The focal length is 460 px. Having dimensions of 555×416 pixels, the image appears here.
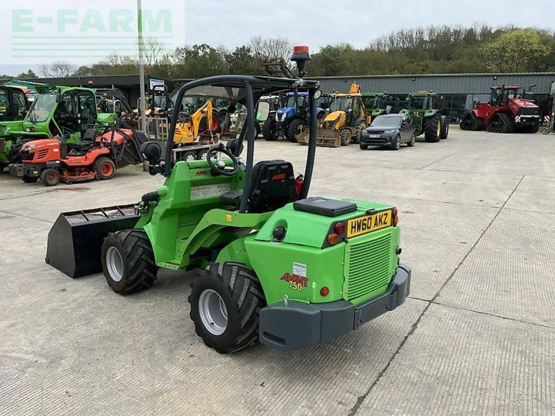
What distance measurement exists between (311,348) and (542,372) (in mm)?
1632

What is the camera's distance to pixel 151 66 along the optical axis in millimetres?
47812

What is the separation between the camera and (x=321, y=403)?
9.45 ft

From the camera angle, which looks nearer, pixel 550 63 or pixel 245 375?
pixel 245 375

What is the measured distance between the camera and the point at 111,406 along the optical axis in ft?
9.25

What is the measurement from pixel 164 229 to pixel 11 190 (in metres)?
7.47

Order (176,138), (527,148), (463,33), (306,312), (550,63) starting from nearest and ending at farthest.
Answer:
(306,312), (176,138), (527,148), (550,63), (463,33)

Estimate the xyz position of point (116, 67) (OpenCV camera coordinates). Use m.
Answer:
(-19.27, -16.83, 55.50)

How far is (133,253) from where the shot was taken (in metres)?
4.25

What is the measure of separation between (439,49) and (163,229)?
2386 inches

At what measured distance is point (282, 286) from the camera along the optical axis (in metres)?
3.08

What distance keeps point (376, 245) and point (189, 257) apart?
180 cm

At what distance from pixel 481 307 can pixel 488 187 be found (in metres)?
6.71

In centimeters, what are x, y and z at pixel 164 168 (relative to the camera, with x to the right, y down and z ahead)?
(-100, -35, 411)

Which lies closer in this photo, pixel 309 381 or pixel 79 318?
pixel 309 381

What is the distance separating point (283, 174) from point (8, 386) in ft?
7.96

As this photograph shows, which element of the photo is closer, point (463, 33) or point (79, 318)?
point (79, 318)

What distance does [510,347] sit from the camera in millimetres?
3586

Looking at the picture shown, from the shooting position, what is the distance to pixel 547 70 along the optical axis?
43031 millimetres

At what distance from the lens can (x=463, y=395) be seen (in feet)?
9.74

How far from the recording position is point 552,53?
4281 centimetres

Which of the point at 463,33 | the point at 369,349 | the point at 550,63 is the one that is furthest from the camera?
the point at 463,33

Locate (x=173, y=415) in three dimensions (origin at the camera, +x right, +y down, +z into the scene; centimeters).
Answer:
(-61, 123, 273)
